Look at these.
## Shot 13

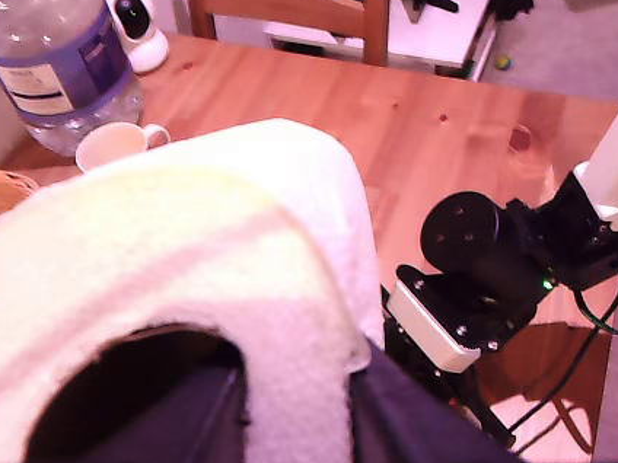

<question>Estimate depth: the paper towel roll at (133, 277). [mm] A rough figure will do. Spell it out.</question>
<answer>Ninety-nine millimetres</answer>
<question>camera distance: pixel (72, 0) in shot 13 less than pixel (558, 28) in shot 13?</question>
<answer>Yes</answer>
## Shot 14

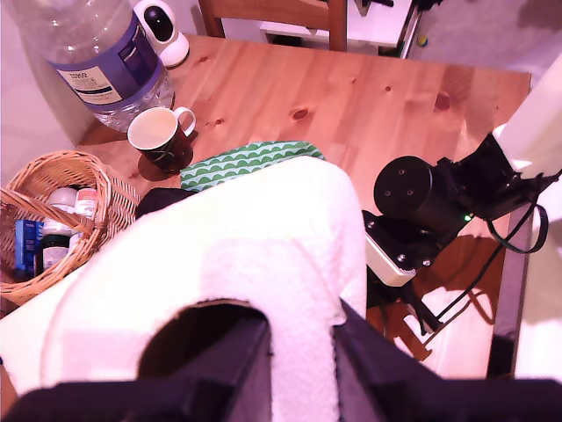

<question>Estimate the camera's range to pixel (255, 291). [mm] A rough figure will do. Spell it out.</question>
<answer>Ninety-eight millimetres</answer>
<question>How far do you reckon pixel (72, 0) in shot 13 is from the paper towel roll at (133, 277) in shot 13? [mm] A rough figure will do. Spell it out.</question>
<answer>Six hundred seventy-eight millimetres</answer>
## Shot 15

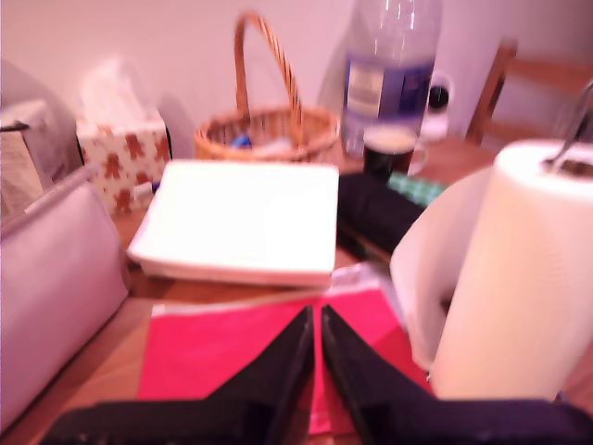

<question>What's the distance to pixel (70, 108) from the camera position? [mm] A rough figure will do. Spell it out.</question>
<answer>Six hundred millimetres</answer>
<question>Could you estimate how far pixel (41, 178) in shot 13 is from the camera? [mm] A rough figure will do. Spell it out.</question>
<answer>Eight hundred sixteen millimetres</answer>
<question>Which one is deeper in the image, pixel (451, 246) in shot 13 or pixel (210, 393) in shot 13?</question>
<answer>Pixel (451, 246) in shot 13</answer>
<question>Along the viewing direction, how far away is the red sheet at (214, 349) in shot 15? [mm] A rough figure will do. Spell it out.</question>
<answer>Four hundred twelve millimetres</answer>
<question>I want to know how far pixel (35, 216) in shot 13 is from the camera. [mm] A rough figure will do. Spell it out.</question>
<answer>One hundred three millimetres</answer>
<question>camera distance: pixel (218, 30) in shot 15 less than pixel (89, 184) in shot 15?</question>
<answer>No</answer>
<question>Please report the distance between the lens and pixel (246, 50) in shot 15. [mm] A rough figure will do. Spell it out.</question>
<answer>Six hundred ninety-four millimetres</answer>
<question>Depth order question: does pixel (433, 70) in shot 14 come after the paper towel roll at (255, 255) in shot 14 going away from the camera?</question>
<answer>Yes</answer>
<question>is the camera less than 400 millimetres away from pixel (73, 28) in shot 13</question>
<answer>No</answer>
